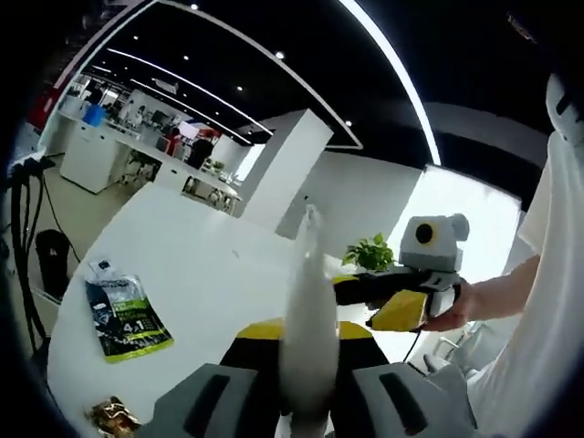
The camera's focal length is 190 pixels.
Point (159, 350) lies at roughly 0.16m from the camera.
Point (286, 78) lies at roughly 2.51m from the camera.
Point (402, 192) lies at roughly 2.80m from the camera.
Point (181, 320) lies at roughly 0.25m from the camera.
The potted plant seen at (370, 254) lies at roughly 1.19m from the camera.
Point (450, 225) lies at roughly 0.15m from the camera.
